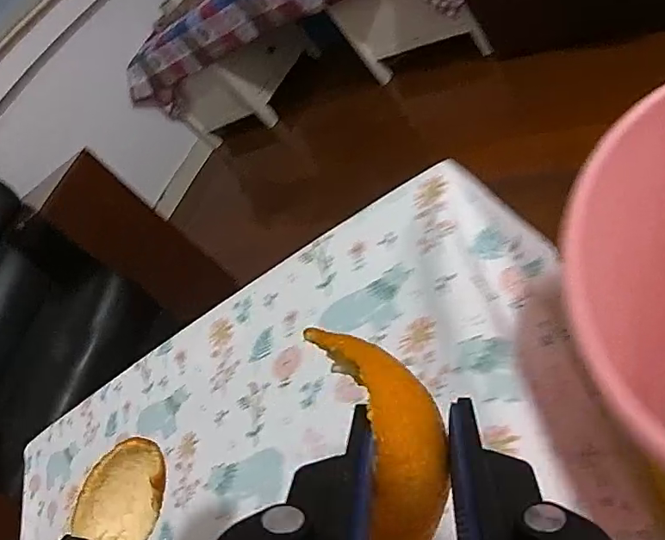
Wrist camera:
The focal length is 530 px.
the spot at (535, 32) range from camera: 113.4 centimetres.
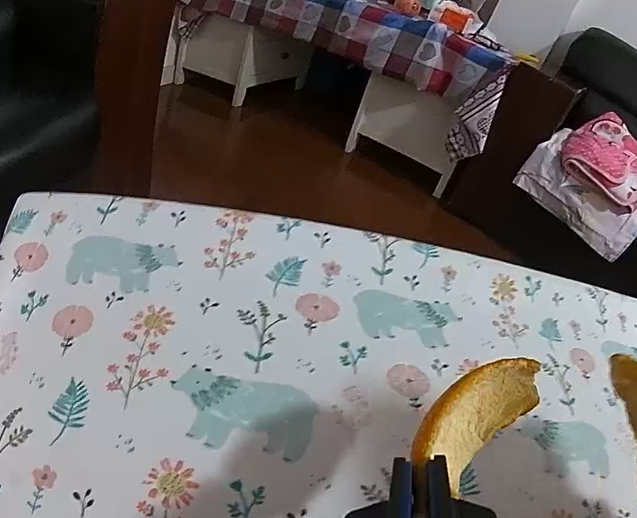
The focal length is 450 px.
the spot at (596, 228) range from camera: 108.0 centimetres.
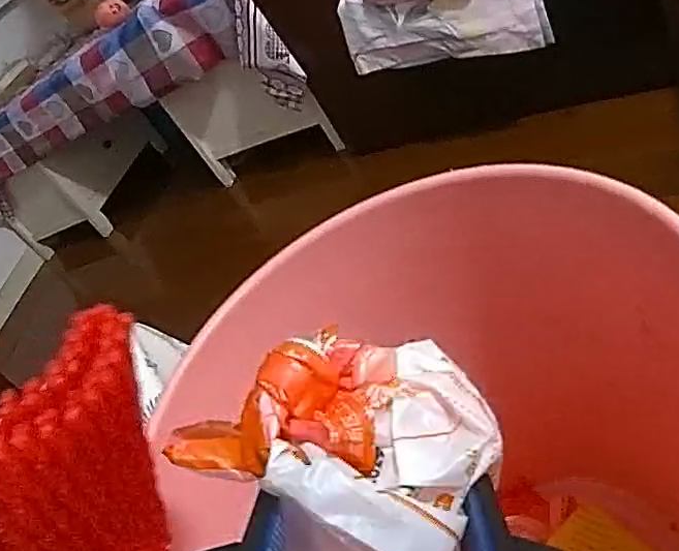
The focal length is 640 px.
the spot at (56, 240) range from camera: 214.0 centimetres.
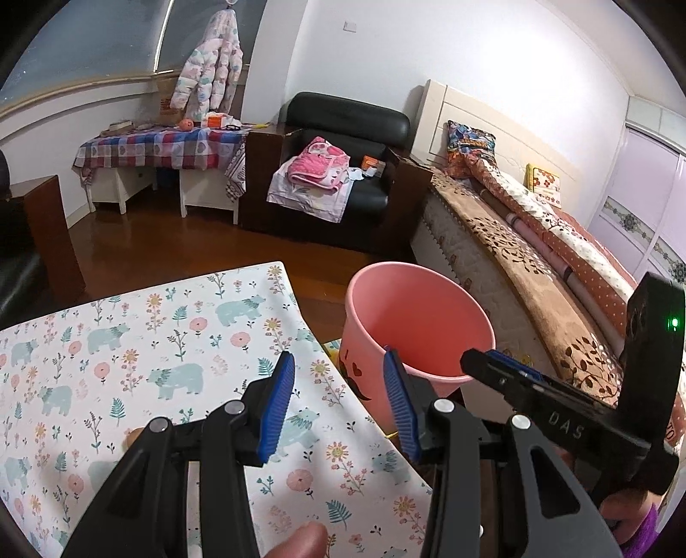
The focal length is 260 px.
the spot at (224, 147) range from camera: 108.4 centimetres.
